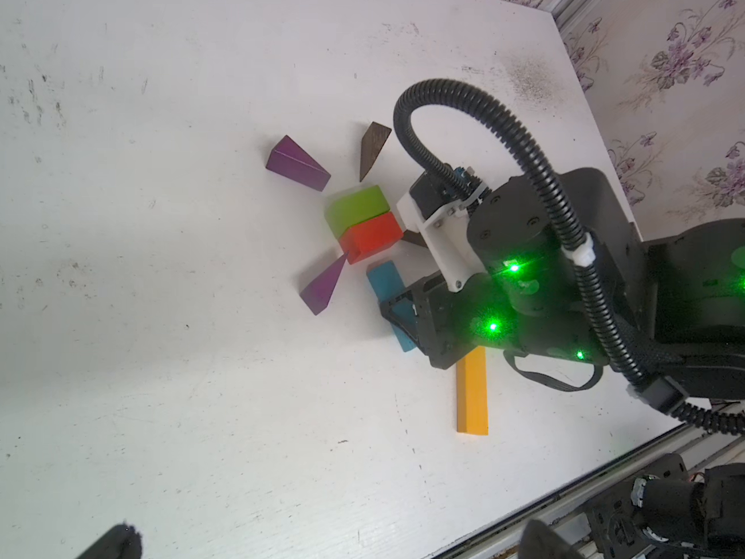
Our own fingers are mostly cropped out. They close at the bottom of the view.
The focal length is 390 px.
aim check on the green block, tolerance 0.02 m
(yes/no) No.
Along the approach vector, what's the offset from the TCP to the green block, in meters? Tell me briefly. 0.347 m from the fingertips.
